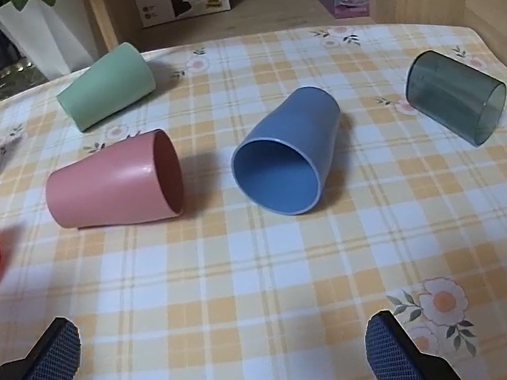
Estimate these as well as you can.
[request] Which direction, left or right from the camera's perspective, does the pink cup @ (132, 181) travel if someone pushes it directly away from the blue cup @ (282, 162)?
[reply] Left.
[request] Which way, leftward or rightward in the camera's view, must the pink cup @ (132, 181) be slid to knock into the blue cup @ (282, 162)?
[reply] Rightward.
